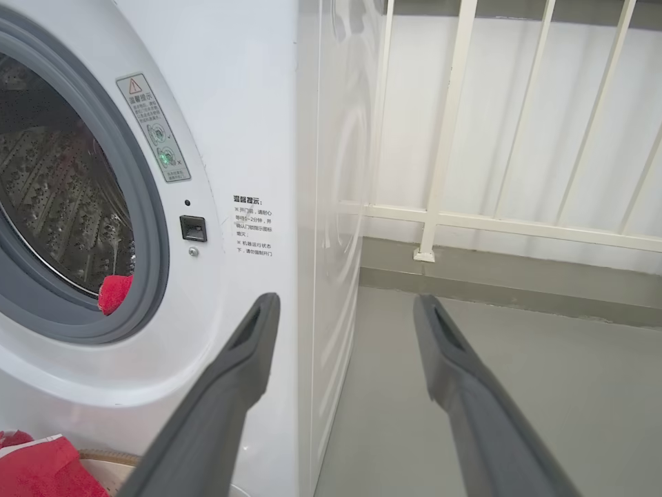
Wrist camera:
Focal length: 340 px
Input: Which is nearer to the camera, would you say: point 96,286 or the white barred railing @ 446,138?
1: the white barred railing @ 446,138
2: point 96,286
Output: 2
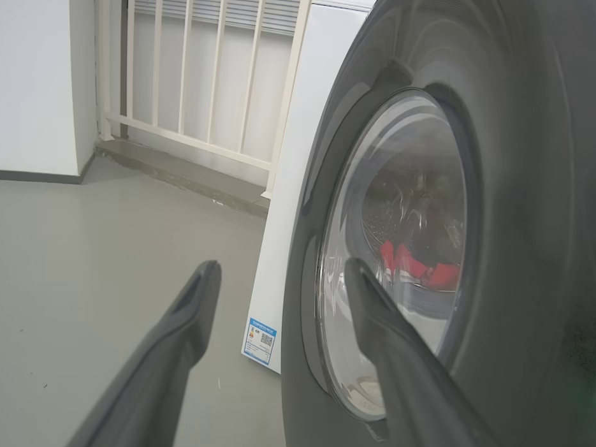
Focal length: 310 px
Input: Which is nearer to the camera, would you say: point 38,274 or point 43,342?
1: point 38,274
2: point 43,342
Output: 2
